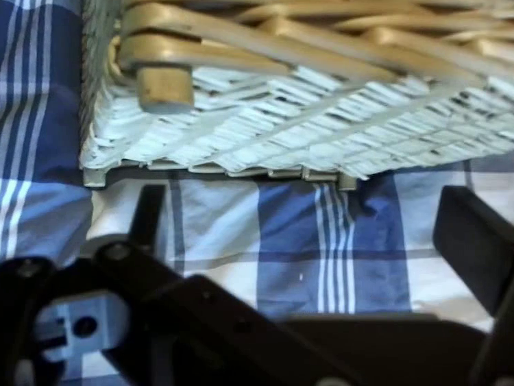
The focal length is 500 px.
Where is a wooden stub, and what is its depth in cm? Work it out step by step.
Location: (165, 92)
Edges: (138, 90), (192, 90)
Size in the image = 192 − 138 = 54 px
Actual size ≈ 1.7 cm
Depth = focal length × actual size ÷ size in the image = 500 × 1.7 ÷ 54 = 15.7 cm
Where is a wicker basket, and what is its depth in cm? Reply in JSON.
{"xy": [354, 40], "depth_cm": 17.1}
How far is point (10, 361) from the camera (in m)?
0.083
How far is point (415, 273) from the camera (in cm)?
46.2
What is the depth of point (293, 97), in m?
0.215
